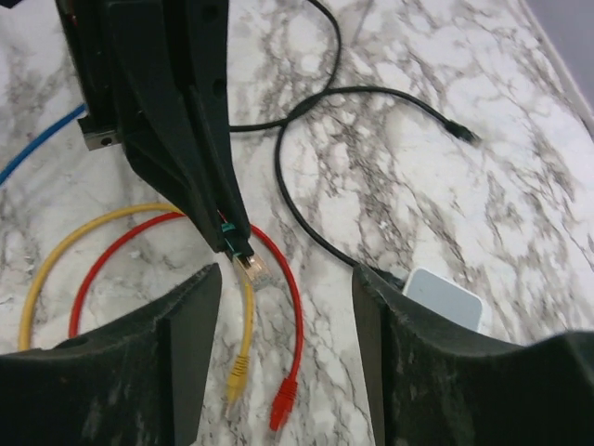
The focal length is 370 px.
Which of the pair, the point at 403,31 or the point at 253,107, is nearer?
the point at 253,107

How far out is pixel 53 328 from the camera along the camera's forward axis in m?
0.27

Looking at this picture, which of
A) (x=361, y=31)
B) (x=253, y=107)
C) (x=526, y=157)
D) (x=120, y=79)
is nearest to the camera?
(x=120, y=79)

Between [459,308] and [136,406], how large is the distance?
283 millimetres

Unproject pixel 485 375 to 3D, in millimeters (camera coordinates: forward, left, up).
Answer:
(46, -24, -19)

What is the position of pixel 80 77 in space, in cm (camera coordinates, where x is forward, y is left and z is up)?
(17.5, 10.7, 7.2)

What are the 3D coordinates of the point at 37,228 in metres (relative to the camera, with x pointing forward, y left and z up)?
(0.296, 0.216, -0.002)

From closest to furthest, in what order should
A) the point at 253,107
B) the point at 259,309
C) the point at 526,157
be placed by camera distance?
the point at 259,309 < the point at 253,107 < the point at 526,157

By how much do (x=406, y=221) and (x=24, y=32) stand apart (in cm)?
44.5

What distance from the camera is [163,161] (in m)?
0.19

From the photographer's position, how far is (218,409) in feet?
0.86

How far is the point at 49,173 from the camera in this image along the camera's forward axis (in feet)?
1.04

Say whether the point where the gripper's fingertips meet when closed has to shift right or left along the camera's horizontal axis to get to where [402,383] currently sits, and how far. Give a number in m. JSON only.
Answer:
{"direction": "right", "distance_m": 0.027}

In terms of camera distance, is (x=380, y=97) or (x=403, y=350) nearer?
(x=403, y=350)

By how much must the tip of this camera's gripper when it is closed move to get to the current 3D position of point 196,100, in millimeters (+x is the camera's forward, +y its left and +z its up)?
(22, 43, 78)

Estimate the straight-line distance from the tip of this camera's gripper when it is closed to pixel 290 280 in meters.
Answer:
0.16

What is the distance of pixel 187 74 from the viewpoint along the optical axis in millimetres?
169

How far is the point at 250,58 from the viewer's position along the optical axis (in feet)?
1.37

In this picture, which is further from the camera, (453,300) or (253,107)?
(253,107)

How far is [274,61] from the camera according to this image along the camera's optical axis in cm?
42.0

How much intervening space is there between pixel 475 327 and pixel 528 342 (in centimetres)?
6.9

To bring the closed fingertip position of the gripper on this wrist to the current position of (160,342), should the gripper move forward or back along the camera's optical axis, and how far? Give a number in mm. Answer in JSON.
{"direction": "back", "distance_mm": 64}

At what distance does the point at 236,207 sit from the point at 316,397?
0.551 ft

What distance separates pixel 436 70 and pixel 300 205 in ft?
0.91

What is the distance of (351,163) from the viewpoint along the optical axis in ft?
1.23

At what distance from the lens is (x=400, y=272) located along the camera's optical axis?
1.085 feet

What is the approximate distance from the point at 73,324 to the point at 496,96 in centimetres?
51.7
